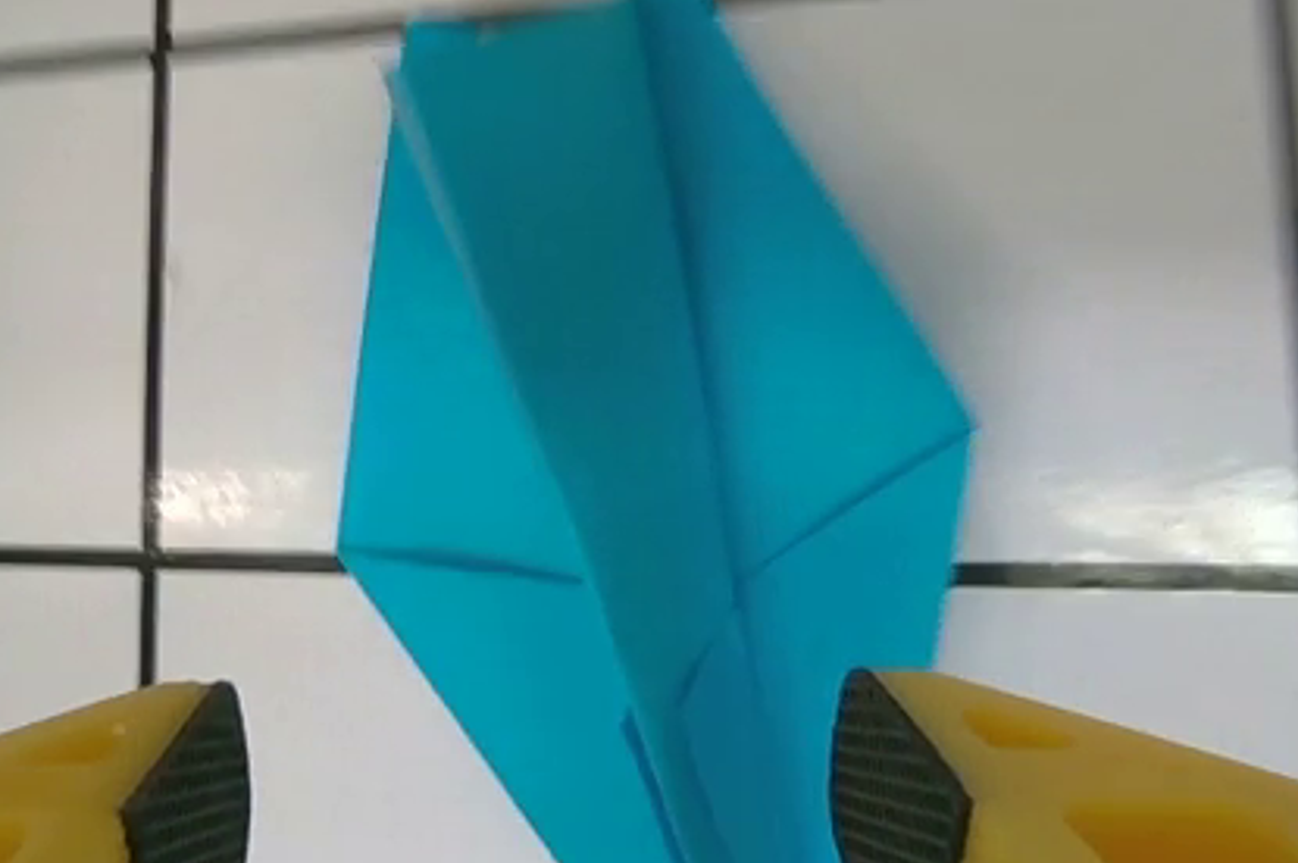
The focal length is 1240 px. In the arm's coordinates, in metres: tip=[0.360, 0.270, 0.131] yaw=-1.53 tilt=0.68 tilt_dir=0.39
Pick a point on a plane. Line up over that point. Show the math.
Plane: pixel (639, 461)
Spot straight below the gripper: (721, 604)
Error right in the picture ≈ -0.010 m
Error up in the picture ≈ 0.023 m
Picture right, in the arm's axes = (cos(yaw), sin(yaw)) = (cos(-1.53), sin(-1.53)) = (0.041, -0.999)
Picture up, in the arm's axes = (-sin(yaw), cos(yaw)) = (0.999, 0.041)
Move = error right × picture right + error up × picture up = -0.010 × (0.041, -0.999) + 0.023 × (0.999, 0.041) = (0.023, 0.011) m
Target = tip + move = (0.360, 0.270) + (0.023, 0.011) = (0.383, 0.281) m
Distance to move = √(0.023² + 0.011²) = 0.025 m
Lined up before the move (within 0.02 m)? 0.025 ≥ 0.02, so no
